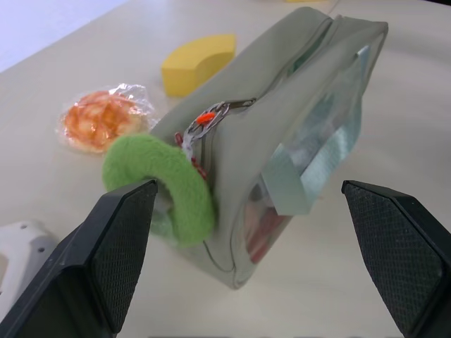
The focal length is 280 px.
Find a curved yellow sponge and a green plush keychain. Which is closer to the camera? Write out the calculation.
Curved yellow sponge: at (199, 59), depth ≈ 37.7 cm
Green plush keychain: at (137, 158), depth ≈ 13.1 cm
Compare the depths: 13.1 < 37.7
Answer: green plush keychain
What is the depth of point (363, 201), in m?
0.09
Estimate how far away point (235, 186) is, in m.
0.14
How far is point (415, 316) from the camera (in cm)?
6.5
